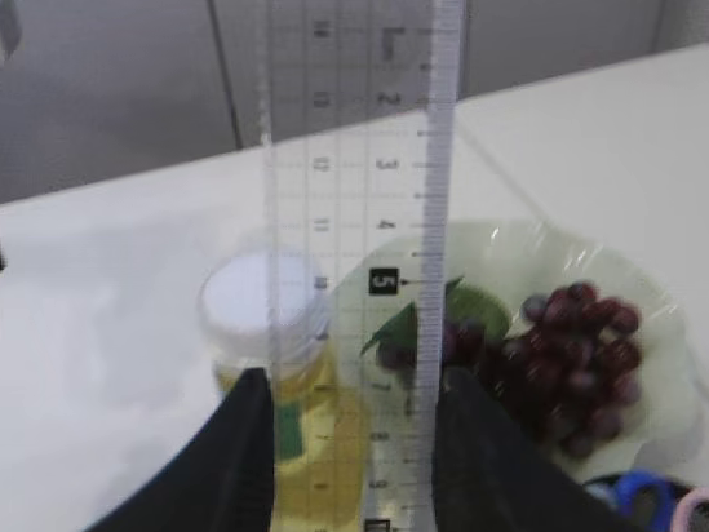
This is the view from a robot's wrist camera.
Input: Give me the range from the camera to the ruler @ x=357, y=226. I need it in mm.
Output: 104
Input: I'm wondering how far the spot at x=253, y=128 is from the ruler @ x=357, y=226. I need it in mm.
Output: 1011
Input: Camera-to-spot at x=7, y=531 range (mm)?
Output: 374
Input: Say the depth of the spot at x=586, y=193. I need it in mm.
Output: 583
